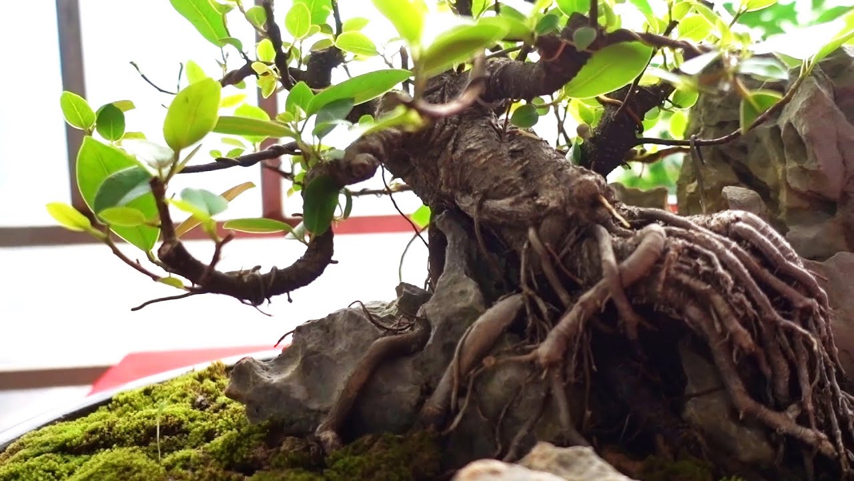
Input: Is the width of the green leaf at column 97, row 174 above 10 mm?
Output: yes
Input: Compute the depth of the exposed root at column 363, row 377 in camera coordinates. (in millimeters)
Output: The exposed root at column 363, row 377 sits about 362 mm away.
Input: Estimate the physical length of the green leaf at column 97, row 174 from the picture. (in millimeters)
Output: Estimated 49 mm.
